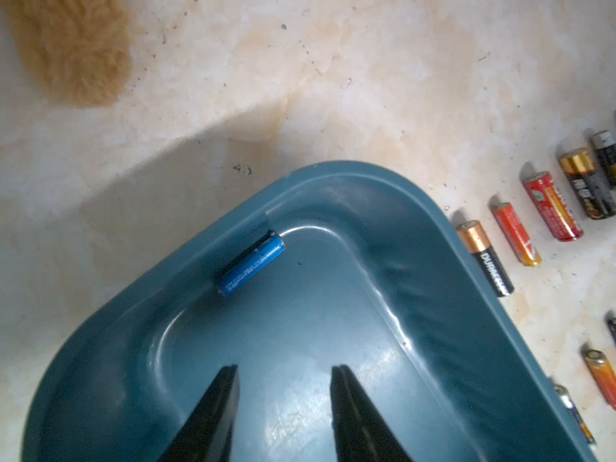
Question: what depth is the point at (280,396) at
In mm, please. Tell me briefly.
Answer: The z-distance from the camera to the point at (280,396) is 147 mm.

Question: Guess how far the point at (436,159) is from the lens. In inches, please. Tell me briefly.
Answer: The point at (436,159) appears at a camera distance of 7.1 in.

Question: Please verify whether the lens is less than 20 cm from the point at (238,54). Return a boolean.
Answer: true

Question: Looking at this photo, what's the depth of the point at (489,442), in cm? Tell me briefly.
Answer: Seen from the camera, the point at (489,442) lies at a depth of 16.5 cm.

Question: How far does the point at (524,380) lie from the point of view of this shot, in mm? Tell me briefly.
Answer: From the viewpoint of this photo, the point at (524,380) is 117 mm away.

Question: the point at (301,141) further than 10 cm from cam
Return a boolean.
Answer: true

